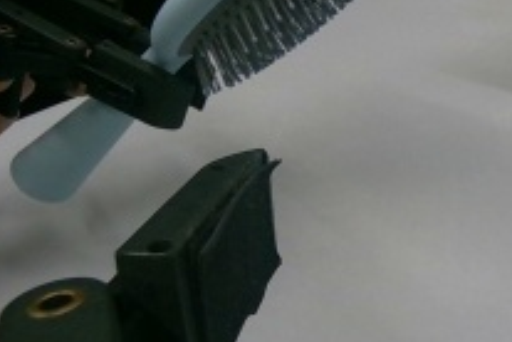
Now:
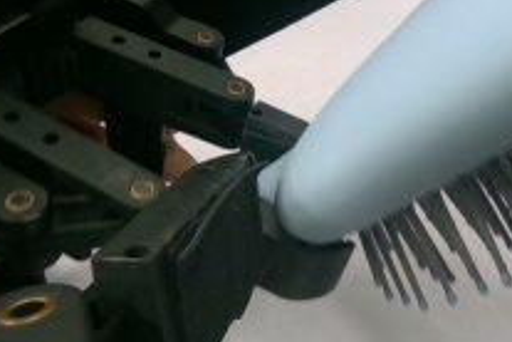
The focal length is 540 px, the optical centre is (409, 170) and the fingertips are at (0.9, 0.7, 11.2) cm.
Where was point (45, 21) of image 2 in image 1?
out of view
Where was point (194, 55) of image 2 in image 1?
[103, 3]
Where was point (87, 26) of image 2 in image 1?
out of view
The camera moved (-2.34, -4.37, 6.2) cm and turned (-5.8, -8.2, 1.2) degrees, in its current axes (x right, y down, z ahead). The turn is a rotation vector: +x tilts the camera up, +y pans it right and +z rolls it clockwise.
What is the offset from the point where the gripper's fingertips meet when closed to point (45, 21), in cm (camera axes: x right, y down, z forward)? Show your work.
In image 1: out of view, so can't triangulate
Depth ≈ 12.1 cm
Right of the camera ≈ -8.3 cm
Down from the camera ≈ -3.4 cm
From the fingertips = (right, down, depth) - fingertips = (-8.3, -3.4, 12.1) - (0.9, 0.7, 11.2) = (-9.2, -4.1, 0.9) cm
Is that point where the fingertips would close? no
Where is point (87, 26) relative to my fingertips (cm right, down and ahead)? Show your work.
In image 1: out of view, so can't triangulate
Depth ≈ 13.2 cm
Right of the camera ≈ -8.0 cm
Down from the camera ≈ -3.6 cm
From the fingertips = (right, down, depth) - fingertips = (-8.0, -3.6, 13.2) - (0.9, 0.7, 11.2) = (-8.9, -4.3, 2.0) cm
Is that point where the fingertips would close? no
